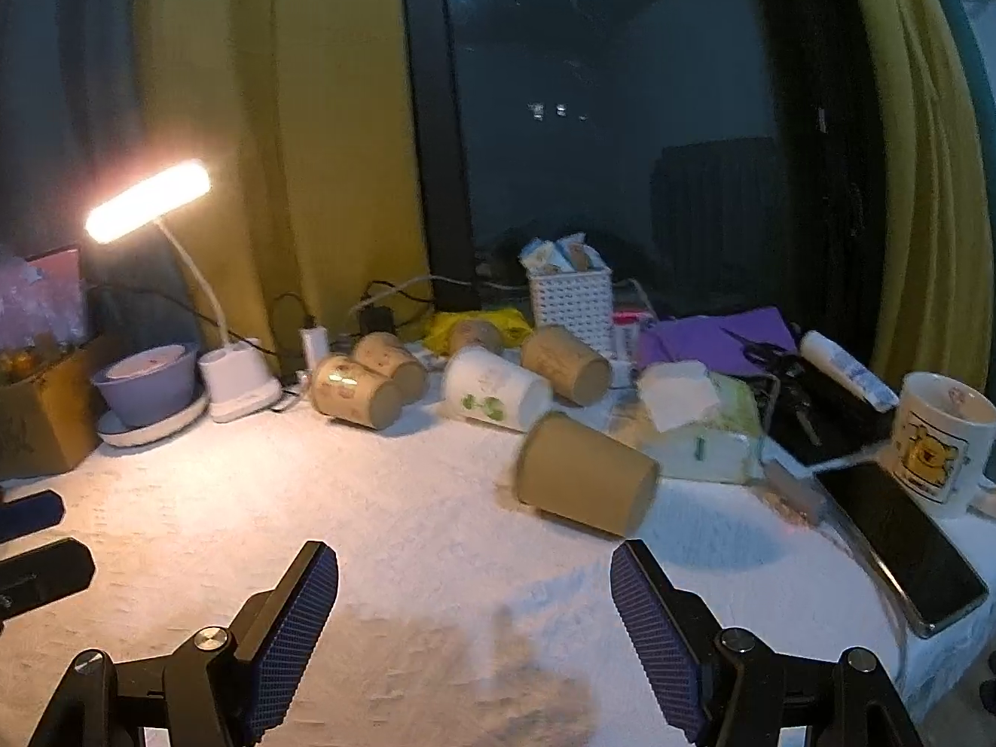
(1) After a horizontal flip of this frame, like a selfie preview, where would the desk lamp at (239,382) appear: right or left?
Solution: right
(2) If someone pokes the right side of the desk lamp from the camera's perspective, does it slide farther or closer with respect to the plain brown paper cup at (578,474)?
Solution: farther
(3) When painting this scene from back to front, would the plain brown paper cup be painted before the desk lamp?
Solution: no
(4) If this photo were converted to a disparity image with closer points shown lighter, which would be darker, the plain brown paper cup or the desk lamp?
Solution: the desk lamp
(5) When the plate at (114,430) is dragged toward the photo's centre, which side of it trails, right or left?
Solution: left
